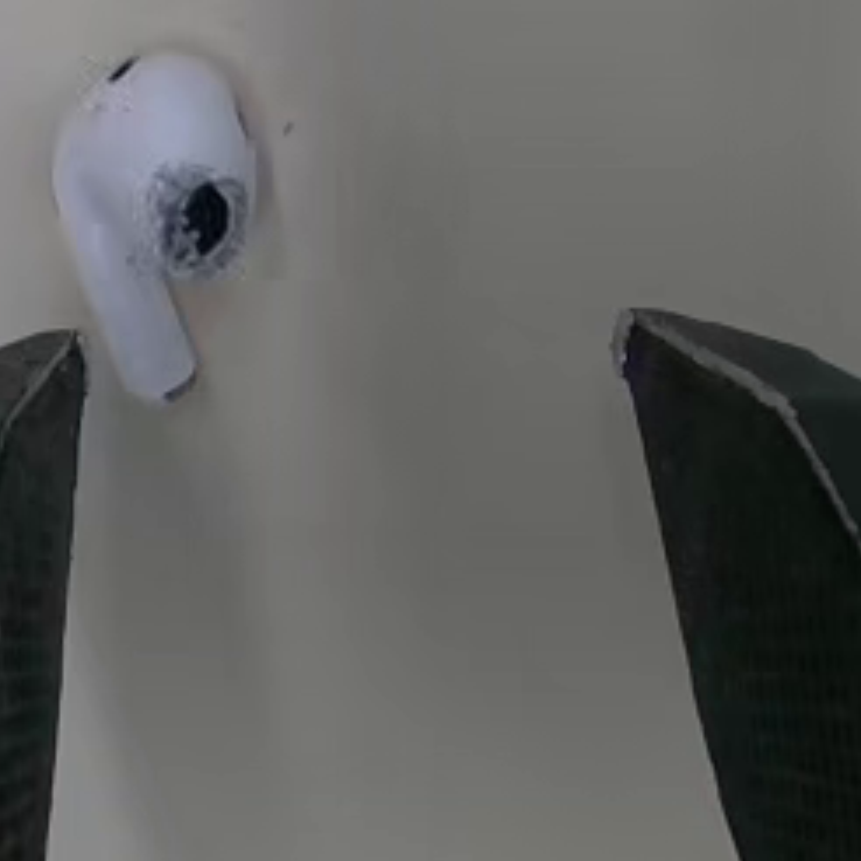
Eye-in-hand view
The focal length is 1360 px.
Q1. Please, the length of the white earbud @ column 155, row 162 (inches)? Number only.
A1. 1.2

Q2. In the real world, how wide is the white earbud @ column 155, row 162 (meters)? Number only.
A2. 0.015

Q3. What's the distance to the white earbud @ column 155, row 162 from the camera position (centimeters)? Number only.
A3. 11.2

